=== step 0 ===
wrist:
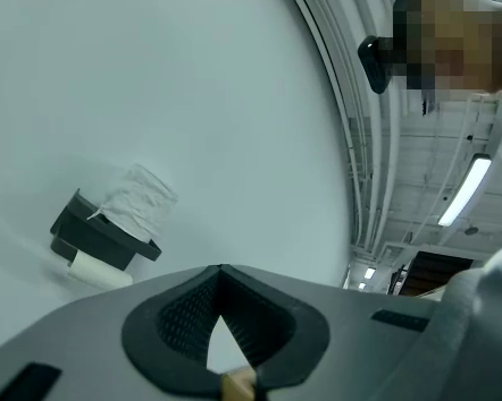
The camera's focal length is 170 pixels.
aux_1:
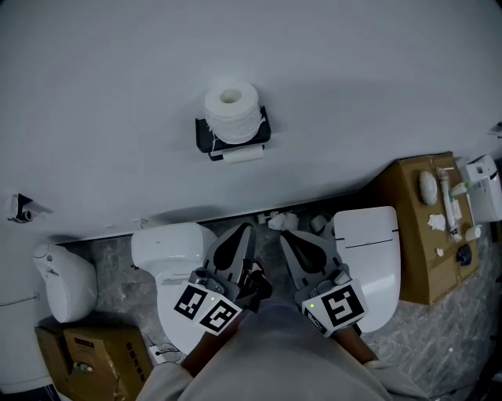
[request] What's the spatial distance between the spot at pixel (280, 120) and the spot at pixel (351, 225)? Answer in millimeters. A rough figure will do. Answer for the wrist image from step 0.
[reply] 2718 mm
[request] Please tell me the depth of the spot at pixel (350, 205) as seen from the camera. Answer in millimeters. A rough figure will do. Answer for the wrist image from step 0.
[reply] 2318 mm
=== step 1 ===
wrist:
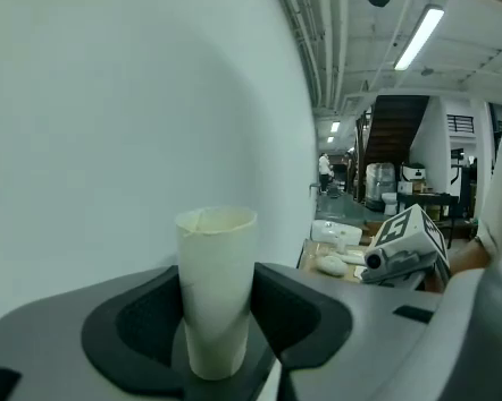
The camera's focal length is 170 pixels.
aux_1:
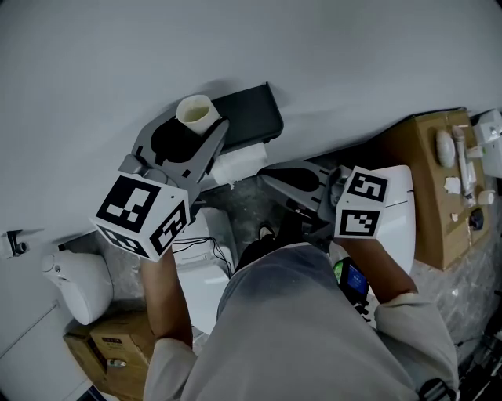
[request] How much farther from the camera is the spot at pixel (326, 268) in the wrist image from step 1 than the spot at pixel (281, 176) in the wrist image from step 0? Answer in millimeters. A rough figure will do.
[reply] 203 mm
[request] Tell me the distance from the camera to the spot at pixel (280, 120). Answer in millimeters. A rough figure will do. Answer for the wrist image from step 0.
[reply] 660 mm
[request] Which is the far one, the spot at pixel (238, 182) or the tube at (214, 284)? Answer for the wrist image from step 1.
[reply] the spot at pixel (238, 182)
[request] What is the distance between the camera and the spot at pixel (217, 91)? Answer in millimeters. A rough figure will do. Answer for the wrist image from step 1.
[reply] 174 mm
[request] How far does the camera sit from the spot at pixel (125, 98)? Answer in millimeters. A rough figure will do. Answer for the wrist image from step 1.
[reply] 77 mm
